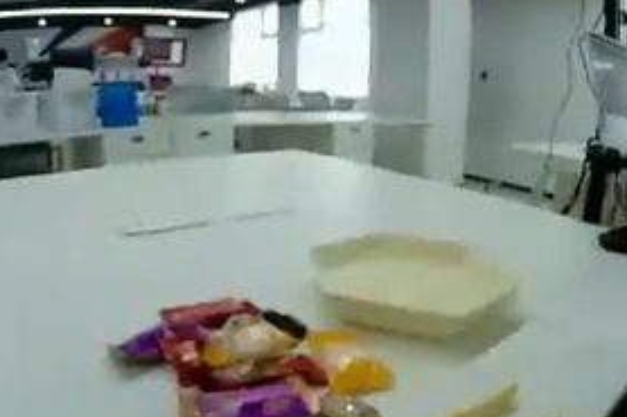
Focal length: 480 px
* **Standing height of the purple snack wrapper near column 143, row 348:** 0.020 m
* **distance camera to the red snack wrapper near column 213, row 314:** 0.390 m
